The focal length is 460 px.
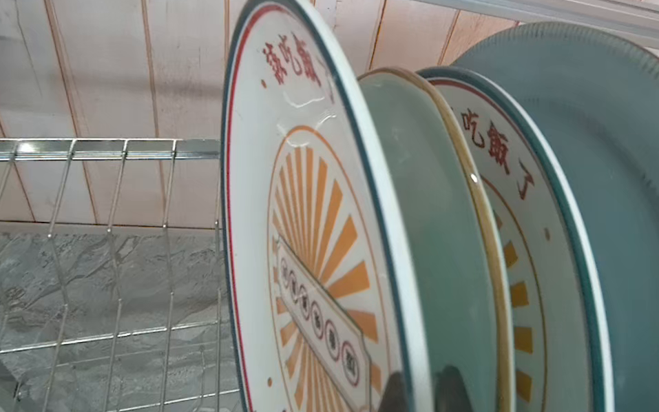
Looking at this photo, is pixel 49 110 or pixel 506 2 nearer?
pixel 506 2

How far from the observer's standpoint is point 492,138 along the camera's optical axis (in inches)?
5.87

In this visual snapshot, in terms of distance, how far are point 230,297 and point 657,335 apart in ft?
0.590

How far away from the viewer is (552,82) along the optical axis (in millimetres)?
165

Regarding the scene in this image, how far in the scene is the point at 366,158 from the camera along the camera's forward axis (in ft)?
0.270

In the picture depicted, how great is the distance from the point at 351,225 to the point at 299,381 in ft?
0.254

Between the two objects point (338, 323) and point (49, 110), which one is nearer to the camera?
point (338, 323)

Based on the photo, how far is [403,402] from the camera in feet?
0.267

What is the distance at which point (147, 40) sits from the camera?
45.4 cm

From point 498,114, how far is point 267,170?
0.091 metres

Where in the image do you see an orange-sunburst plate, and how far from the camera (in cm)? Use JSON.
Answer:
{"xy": [306, 262], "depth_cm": 16.9}

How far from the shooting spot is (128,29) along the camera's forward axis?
446mm

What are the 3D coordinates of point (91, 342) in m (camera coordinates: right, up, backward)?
(-0.231, -0.123, -0.550)

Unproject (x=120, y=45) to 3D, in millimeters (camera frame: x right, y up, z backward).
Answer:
(-189, 143, -459)

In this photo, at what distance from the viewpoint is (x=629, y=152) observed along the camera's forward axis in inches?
5.44

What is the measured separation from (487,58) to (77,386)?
0.496 m

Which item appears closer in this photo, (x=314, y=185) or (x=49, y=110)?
(x=314, y=185)

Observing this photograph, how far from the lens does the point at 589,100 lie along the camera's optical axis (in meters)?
0.150
